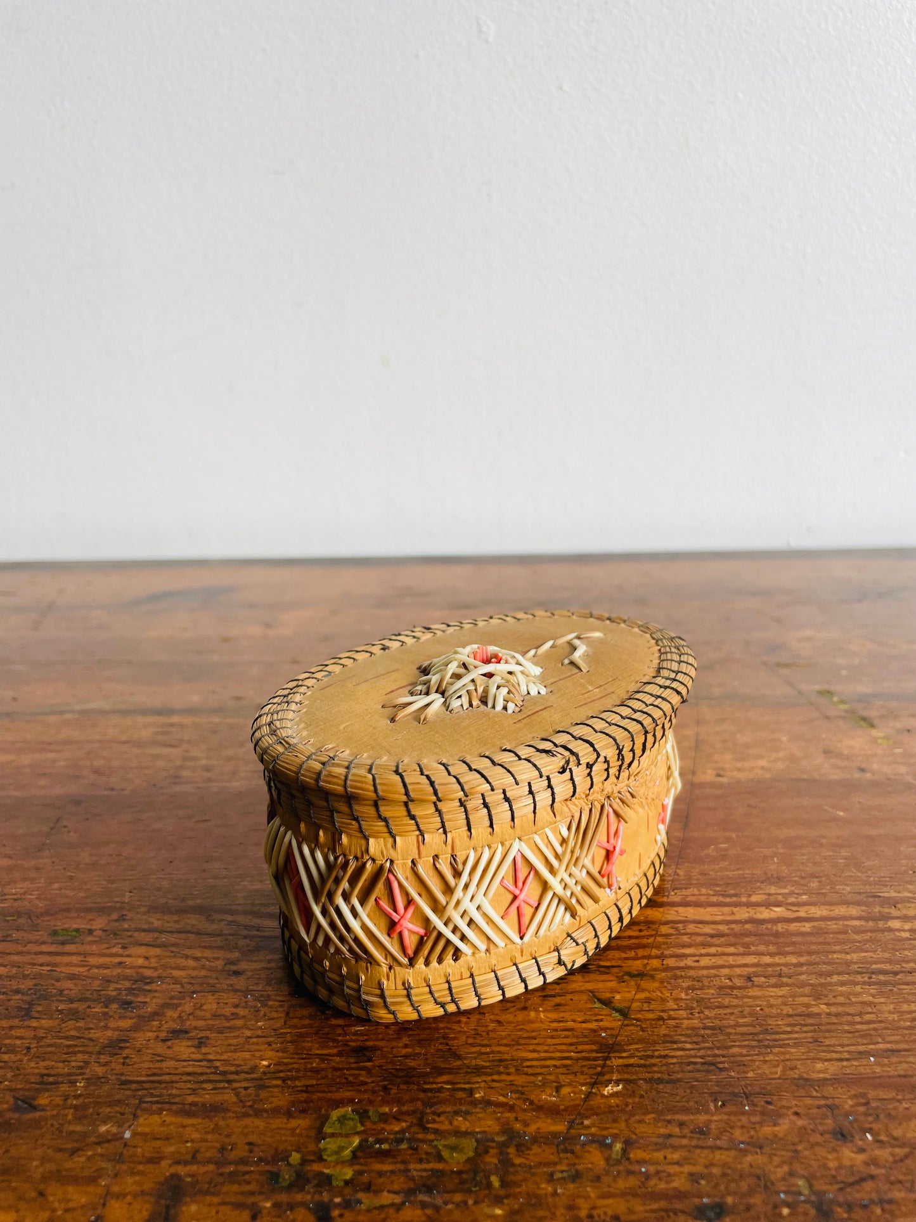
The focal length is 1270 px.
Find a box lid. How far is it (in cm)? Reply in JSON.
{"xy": [479, 743], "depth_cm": 29.9}
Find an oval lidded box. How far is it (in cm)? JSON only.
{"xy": [468, 805], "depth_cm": 28.2}
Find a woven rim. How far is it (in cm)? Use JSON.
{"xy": [475, 772], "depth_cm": 28.4}
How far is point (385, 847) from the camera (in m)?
0.29
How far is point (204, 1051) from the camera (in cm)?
29.2
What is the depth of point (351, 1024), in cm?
30.0
